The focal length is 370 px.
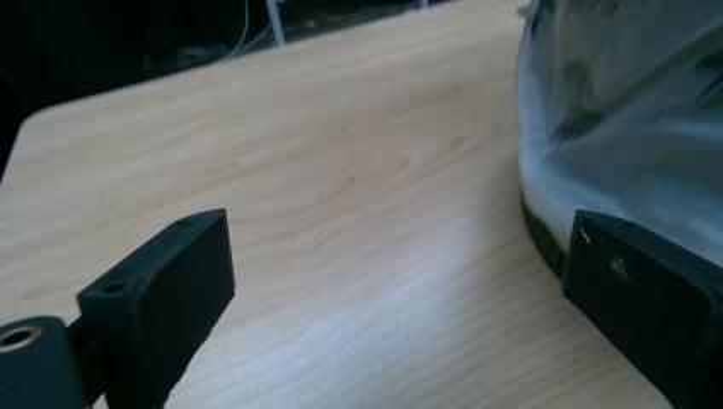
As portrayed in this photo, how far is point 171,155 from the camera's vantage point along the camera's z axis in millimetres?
302

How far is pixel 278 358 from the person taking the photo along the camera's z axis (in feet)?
0.602

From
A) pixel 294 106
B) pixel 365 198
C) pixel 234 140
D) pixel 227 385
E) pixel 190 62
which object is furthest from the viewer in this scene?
pixel 190 62

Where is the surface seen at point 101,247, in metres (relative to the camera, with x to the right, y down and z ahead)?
(-0.171, 0.028, 0.241)

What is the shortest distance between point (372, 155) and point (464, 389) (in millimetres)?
171

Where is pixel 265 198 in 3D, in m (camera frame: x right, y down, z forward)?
(-0.067, -0.004, 0.259)

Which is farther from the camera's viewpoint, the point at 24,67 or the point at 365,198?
the point at 24,67

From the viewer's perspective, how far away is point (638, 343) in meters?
0.069

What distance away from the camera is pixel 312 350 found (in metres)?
0.185

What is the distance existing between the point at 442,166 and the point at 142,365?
0.233 m

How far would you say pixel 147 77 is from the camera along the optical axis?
170.1cm

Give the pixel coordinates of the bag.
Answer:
[621,103]

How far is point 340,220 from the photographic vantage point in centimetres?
24.0

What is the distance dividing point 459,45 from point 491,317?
0.305m

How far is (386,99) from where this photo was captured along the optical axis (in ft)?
1.085

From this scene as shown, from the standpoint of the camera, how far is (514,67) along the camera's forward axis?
35.0cm

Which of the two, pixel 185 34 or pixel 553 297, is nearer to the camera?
pixel 553 297

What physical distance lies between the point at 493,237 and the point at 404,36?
28.5cm
